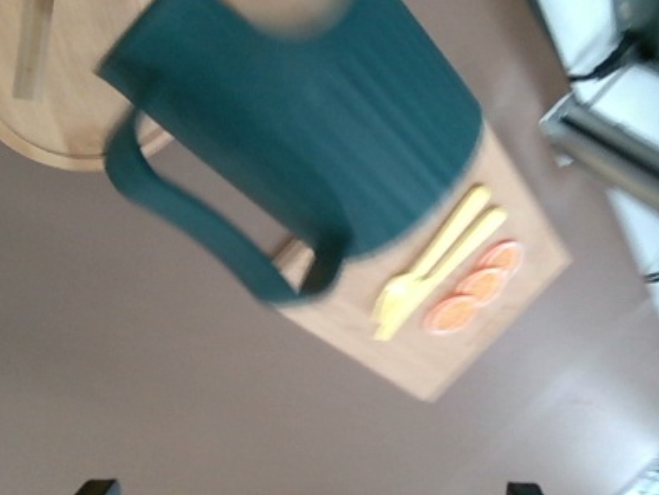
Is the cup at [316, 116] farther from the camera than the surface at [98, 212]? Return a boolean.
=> false
